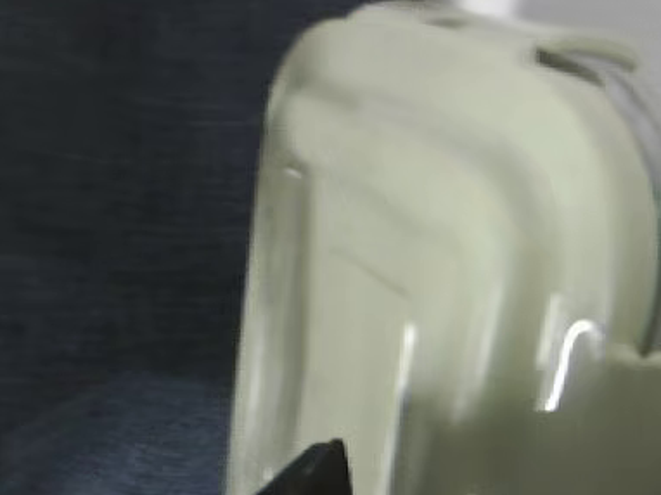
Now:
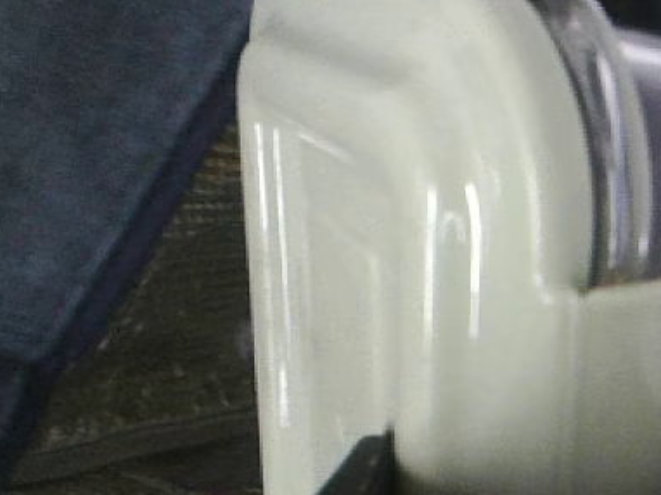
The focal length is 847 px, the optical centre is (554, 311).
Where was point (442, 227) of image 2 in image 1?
moved
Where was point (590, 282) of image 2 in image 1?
moved
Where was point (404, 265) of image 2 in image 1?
moved
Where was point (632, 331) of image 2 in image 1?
moved
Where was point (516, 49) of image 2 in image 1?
moved
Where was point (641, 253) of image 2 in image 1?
moved
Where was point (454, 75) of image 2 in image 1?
moved
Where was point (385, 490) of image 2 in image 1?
on the gripper
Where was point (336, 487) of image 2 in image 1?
on the gripper
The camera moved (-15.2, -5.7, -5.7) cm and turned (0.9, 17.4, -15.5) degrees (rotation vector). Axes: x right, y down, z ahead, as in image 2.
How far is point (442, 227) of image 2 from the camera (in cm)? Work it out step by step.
Same point in image 1: it moved, so can't triangulate
Depth by eye: about 9.3 cm
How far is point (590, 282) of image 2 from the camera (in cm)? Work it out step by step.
Same point in image 1: it moved, so can't triangulate
Depth by eye: about 9.2 cm
